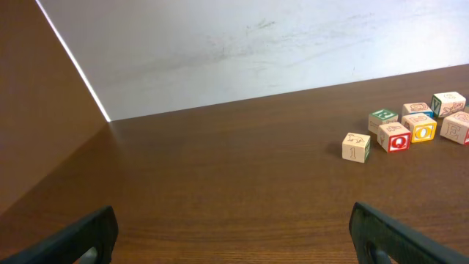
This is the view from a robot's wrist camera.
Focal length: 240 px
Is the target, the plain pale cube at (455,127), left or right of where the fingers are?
Right
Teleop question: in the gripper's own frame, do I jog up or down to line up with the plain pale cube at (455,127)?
Down
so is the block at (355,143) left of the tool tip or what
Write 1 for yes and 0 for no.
0
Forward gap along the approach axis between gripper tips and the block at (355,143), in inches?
8.8 inches
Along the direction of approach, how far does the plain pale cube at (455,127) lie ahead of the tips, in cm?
22.2 centimetres
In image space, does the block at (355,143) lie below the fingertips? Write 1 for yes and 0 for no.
0
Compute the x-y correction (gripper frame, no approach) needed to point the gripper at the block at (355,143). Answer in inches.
Right 6.7 inches, then down 3.5 inches
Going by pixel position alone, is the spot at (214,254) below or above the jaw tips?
Below
